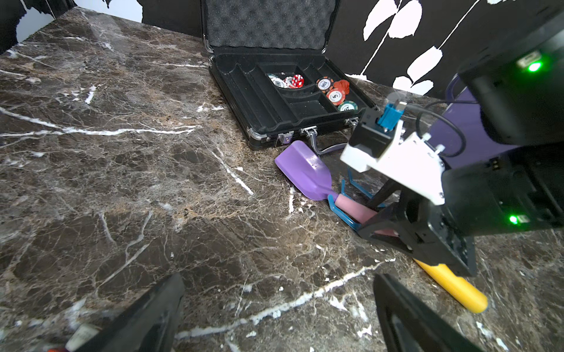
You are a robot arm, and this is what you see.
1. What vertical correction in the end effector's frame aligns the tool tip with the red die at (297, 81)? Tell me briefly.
You'd move 58mm up.
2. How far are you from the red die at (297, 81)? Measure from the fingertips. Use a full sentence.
The distance from the fingertips to the red die at (297, 81) is 385mm.
